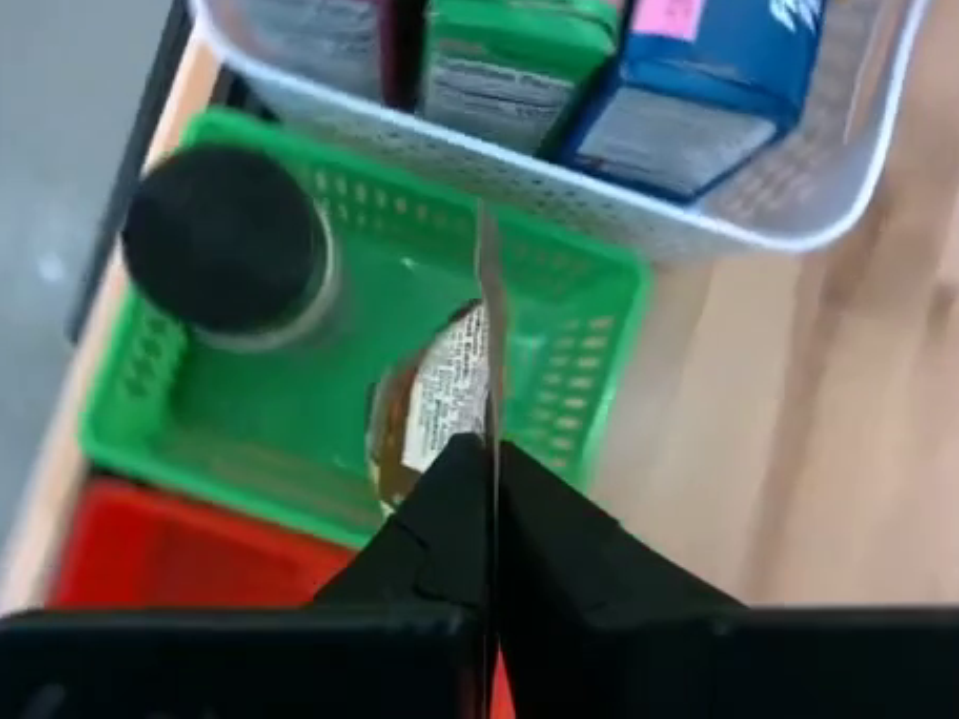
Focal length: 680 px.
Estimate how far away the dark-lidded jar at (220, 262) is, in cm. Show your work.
Actual size ≈ 4.3 cm
Edges: (168, 315), (299, 184)
Size in the image = sqrt((299 - 168)^2 + (315 - 184)^2) = 185 px
Depth = focal length * actual size / size in the image = 680 * 4.3 / 185 = 15.8 cm
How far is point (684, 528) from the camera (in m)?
0.266
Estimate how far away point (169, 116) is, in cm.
26.7
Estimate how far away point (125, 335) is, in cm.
21.0
